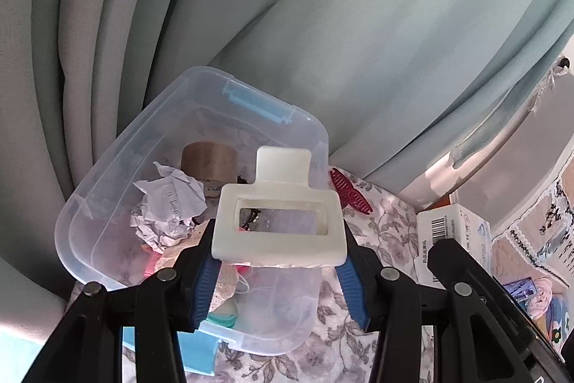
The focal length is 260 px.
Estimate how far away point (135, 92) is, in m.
0.398
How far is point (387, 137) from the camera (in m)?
0.444
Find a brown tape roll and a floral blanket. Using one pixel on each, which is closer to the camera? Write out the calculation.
Brown tape roll: pixel (211, 163), depth ≈ 34.4 cm
Floral blanket: pixel (338, 370), depth ≈ 28.1 cm
Comparison: 28.1 < 34.4
Closer: floral blanket
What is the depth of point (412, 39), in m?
0.329
